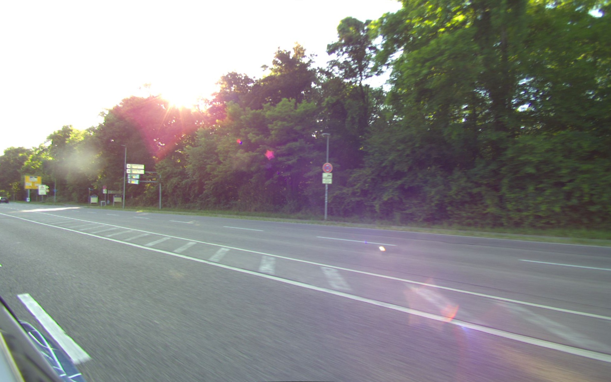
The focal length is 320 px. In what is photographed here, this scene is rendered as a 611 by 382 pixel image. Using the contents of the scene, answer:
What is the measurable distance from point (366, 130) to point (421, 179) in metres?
7.23

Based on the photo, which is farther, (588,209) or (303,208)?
(303,208)

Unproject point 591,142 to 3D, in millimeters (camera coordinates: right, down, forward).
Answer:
(12036, -1917, 13162)

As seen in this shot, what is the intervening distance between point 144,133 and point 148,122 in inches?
58.0

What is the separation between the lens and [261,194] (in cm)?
2660

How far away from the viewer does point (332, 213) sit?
2182cm

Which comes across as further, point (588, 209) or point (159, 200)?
point (159, 200)

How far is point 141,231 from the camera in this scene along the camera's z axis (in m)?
14.2

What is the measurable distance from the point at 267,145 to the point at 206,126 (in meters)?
16.7

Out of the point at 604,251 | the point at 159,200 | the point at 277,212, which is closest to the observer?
the point at 604,251

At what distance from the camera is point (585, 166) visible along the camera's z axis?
12650mm

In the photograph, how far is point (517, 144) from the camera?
15138 millimetres

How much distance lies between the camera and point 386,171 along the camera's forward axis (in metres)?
18.3

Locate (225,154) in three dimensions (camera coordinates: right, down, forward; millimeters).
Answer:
(-6391, -2927, 26801)

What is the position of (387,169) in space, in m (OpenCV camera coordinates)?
(5.24, -1.21, 19.10)

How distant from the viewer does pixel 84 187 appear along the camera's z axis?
63618 mm

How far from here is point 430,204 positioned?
17.0 metres

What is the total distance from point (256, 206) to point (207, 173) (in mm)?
6759

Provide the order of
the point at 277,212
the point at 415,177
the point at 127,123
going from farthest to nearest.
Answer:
the point at 127,123 → the point at 277,212 → the point at 415,177

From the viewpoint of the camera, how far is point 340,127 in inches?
964

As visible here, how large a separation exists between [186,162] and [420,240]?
33644mm

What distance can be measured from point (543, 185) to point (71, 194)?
8649 centimetres
